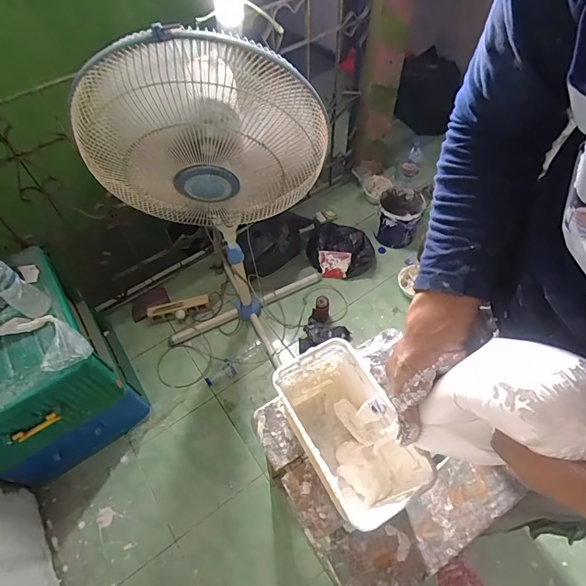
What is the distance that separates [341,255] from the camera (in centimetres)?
156.2

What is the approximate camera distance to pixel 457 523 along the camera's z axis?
51.1 cm

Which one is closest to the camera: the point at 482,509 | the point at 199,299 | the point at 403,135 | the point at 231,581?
the point at 482,509

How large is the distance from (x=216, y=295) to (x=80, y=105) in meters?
0.96

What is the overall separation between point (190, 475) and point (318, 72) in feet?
4.76

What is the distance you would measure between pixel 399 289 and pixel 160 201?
41.04 inches

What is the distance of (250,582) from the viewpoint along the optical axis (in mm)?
1055

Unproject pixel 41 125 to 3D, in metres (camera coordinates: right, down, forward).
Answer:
(-0.582, -0.386, 0.896)

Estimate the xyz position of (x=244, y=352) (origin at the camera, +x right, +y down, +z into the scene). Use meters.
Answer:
(-0.170, 0.209, 1.369)

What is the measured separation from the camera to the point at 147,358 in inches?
53.78

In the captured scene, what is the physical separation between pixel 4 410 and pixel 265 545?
2.503ft

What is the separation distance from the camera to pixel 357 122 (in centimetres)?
178.7

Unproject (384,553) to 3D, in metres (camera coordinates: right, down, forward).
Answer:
(0.117, 0.334, 0.497)

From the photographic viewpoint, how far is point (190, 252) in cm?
155.0

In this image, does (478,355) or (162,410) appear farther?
(162,410)

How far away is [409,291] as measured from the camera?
151.7cm

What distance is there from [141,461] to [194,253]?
30.69 inches

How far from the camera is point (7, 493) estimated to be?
1026mm

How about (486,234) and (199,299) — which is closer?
(486,234)

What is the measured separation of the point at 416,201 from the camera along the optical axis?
1613 mm

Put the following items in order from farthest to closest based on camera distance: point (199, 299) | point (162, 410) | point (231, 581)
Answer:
point (199, 299)
point (162, 410)
point (231, 581)

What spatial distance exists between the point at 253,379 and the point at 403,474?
2.941 feet
